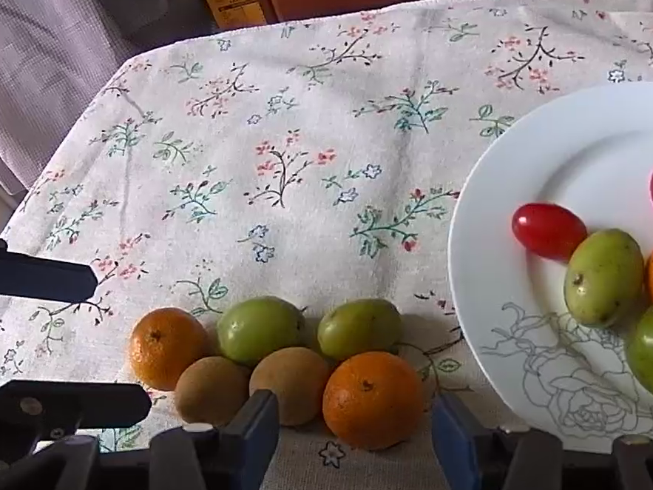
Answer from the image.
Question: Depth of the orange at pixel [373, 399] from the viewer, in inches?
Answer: 6.7 inches

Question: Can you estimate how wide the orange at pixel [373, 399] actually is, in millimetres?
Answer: 33 millimetres

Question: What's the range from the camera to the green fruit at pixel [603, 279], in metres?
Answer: 0.170 metres

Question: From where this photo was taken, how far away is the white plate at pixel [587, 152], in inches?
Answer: 9.1 inches

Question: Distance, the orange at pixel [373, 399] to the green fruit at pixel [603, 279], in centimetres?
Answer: 8.5 centimetres

